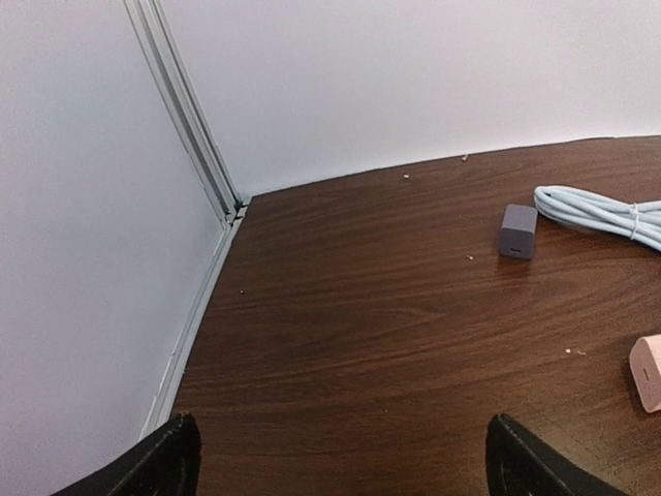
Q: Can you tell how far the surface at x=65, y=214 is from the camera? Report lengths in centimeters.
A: 20.3 cm
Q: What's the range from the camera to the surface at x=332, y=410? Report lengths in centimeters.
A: 19.9 cm
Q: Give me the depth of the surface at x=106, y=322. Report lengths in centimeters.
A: 22.1 cm
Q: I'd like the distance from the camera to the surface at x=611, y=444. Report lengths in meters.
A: 0.130 m
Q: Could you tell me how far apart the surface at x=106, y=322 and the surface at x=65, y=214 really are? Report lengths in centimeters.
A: 8.8 cm
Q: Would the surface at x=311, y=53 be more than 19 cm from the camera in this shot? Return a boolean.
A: true
